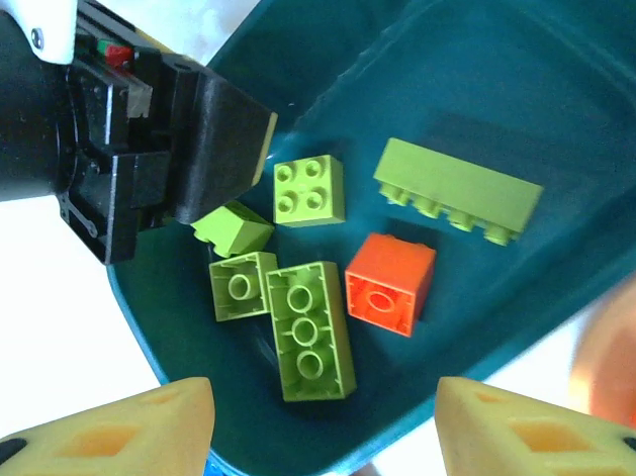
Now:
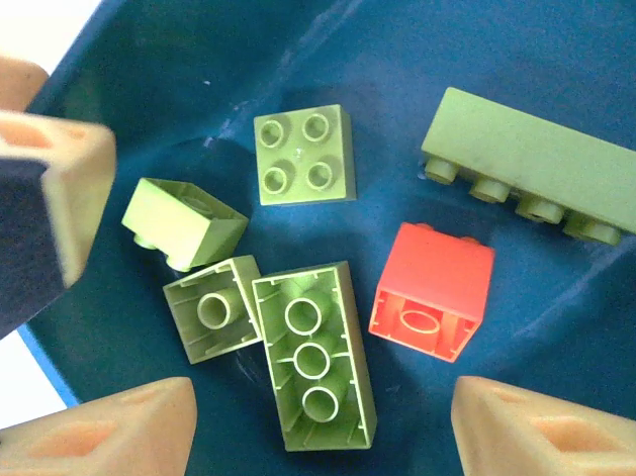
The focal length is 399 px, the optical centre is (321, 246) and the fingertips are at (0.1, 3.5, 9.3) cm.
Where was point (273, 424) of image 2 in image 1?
[276, 380]
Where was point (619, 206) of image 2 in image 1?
[501, 213]
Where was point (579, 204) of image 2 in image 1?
[476, 212]
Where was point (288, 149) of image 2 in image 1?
[294, 183]
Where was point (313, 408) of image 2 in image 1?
[306, 368]
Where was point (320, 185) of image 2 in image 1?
[314, 208]
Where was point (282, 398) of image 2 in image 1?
[284, 362]
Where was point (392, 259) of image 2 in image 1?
[359, 254]
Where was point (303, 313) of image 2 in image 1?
[301, 297]
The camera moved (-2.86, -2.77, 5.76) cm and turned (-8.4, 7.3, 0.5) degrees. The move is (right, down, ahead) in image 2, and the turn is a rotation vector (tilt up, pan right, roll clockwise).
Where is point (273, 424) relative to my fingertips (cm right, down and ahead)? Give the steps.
Match in image 1: (276, 380)
Lens distortion: small
Without the rotation = (276, 380) rotated by (8.4, -7.3, -0.5) degrees = (227, 320)
Parallax in y = 320 - 424 = -104 px
Pixels from centre = 320 - 246 = 74 px
Depth = (focal length * move down - pixels from centre * move ahead) / parallax = (399 * (-2.77) - 74 * 5.76) / (-104) = (-1105.23 - 426.24) / (-104) = -1531.47 / (-104) = 14.7 cm
Right of the camera = (x - centre x) * depth / focal length = (273 - 321) * 14.7 / 399 = -1.8 cm
Down from the camera = (y - centre y) * depth / focal length = (424 - 246) * 14.7 / 399 = 6.6 cm
From the fingertips = (right, down, depth) - fingertips = (-1.8, 6.6, 14.7) - (0.1, 3.5, 9.3) = (-1.9, 3.1, 5.4) cm
Between the fingers? no
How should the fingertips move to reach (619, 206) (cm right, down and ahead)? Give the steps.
Match in image 1: (501, 213)
Lens distortion: small
Without the rotation = (501, 213) rotated by (8.4, -7.3, -0.5) degrees = (446, 155)
Parallax in x = 446 - 619 = -173 px
Pixels from centre = 446 - 321 = 125 px
Depth = (focal length * move right - pixels from centre * move ahead) / parallax = (399 * (-2.86) - 125 * 5.76) / (-173) = (-1141.14 - 720) / (-173) = -1861.14 / (-173) = 10.8 cm
Right of the camera = (x - centre x) * depth / focal length = (619 - 321) * 10.8 / 399 = 8.1 cm
Down from the camera = (y - centre y) * depth / focal length = (206 - 246) * 10.8 / 399 = -1.1 cm
From the fingertips = (right, down, depth) - fingertips = (8.1, -1.1, 10.8) - (0.1, 3.5, 9.3) = (8.0, -4.6, 1.5) cm
Between the fingers? no
